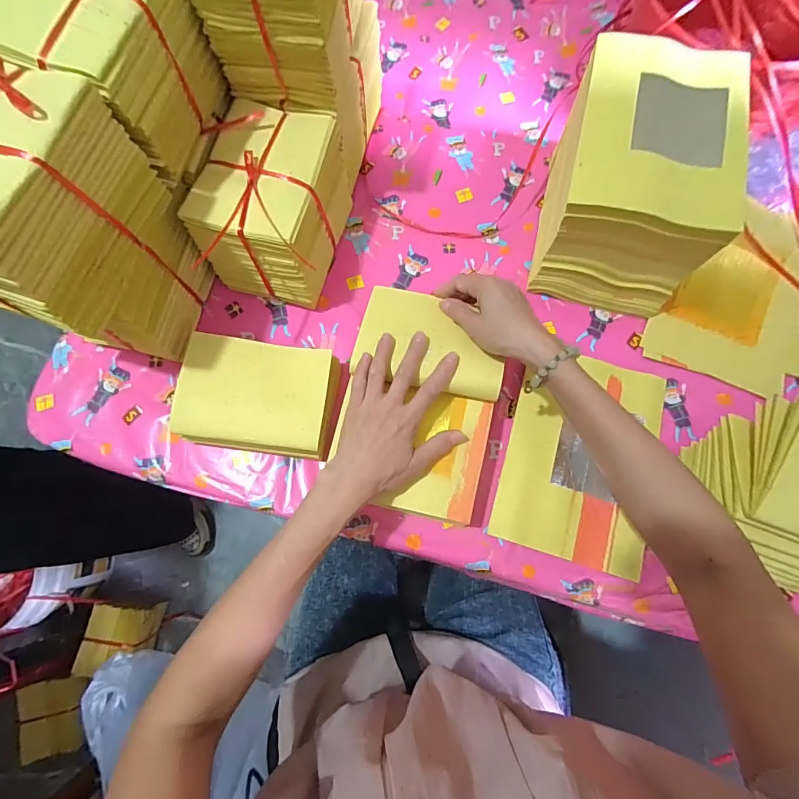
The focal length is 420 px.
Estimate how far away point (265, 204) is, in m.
0.430
